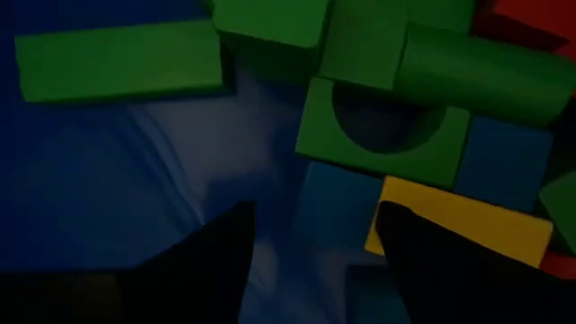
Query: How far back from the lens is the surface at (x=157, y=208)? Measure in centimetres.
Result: Its depth is about 13.8 centimetres.
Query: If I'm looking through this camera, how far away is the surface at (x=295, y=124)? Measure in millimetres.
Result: Roughly 134 millimetres.
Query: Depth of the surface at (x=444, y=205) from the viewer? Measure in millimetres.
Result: The surface at (x=444, y=205) sits about 103 millimetres away.
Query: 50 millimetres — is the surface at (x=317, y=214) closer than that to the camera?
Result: No.
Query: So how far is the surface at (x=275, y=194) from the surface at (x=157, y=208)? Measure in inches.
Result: Around 2.2 inches, point to point.
